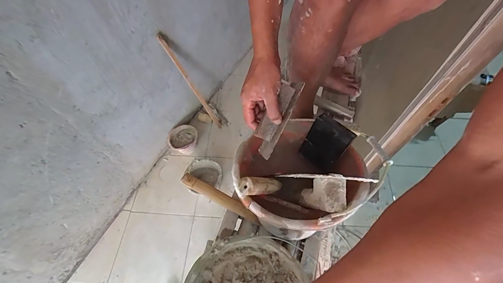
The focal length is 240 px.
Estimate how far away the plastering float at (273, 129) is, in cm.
47.6
